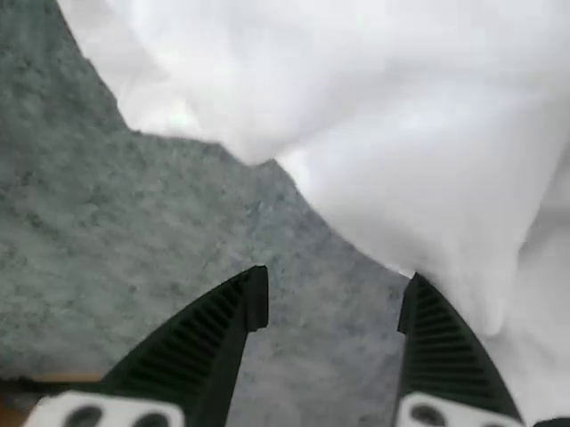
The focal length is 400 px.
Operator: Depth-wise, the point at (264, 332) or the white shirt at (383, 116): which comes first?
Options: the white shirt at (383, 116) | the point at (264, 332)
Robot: the white shirt at (383, 116)
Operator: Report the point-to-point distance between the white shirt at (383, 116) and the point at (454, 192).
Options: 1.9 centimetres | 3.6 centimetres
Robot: 3.6 centimetres
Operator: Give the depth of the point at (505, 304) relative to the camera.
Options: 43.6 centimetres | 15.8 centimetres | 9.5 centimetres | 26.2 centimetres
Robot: 15.8 centimetres
